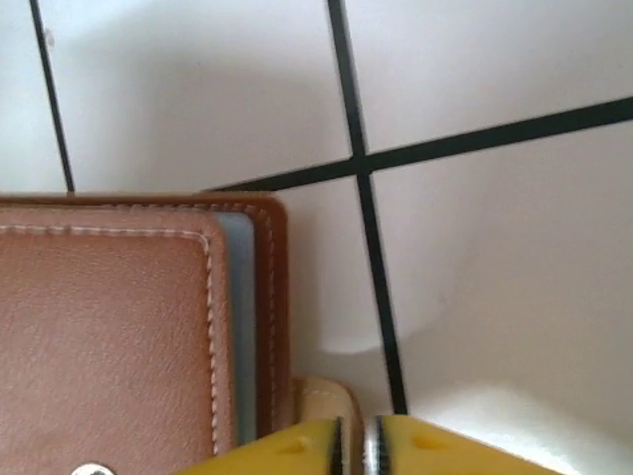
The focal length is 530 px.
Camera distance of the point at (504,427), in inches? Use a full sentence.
The z-distance from the camera to the point at (504,427) is 4.0 inches.
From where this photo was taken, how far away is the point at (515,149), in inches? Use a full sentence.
The scene depth at the point at (515,149) is 3.7 inches.
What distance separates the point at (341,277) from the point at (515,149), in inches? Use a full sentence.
The 3D distance between the point at (341,277) and the point at (515,149) comes to 1.8 inches.
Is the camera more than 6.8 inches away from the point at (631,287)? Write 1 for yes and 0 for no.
0
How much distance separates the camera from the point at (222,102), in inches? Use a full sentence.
The point at (222,102) appears at a camera distance of 5.1 inches.
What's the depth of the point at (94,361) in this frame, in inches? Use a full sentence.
The point at (94,361) is at a depth of 3.7 inches.
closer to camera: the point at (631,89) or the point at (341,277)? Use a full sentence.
Between the point at (631,89) and the point at (341,277), the lens is nearest to the point at (631,89).
